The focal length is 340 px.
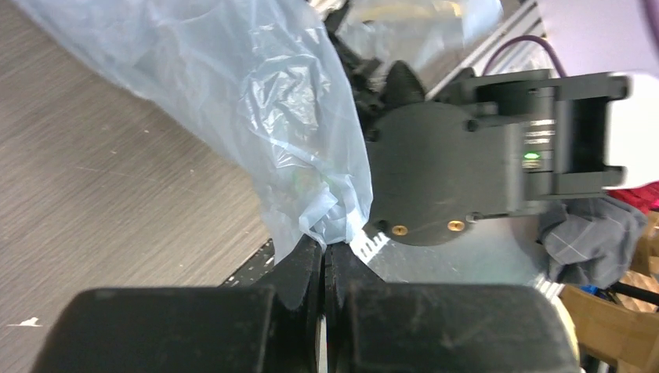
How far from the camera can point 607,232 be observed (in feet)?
2.15

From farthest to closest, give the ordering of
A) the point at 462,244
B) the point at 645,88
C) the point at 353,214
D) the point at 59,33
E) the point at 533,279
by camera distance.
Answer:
the point at 533,279 → the point at 462,244 → the point at 59,33 → the point at 645,88 → the point at 353,214

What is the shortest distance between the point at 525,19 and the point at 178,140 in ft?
1.99

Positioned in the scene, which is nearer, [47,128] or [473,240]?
[47,128]

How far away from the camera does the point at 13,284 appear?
0.29 m

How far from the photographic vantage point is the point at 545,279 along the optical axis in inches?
29.07

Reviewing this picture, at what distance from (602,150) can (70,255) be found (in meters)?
0.41

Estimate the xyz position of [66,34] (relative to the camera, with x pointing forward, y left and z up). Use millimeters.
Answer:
(282, 222, 128)

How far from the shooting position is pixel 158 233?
0.34 m

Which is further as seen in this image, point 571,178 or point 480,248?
point 480,248

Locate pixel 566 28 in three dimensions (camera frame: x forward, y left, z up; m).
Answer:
(0.590, -0.415, 0.277)

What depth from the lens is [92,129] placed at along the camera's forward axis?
30.2cm

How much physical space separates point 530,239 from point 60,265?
0.76 metres

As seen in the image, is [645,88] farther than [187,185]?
No

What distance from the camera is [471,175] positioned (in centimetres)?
15.9

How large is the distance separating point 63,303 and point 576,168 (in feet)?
1.37

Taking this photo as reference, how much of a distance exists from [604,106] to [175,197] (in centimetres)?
34.8

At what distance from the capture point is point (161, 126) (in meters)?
0.33

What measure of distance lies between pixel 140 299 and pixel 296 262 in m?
0.07

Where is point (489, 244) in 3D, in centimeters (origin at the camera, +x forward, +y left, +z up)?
(61.7, -29.2, -10.7)

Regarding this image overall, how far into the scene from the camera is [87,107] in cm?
29.8

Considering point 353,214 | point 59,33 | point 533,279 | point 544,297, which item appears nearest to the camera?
point 544,297

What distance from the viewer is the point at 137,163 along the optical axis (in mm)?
324
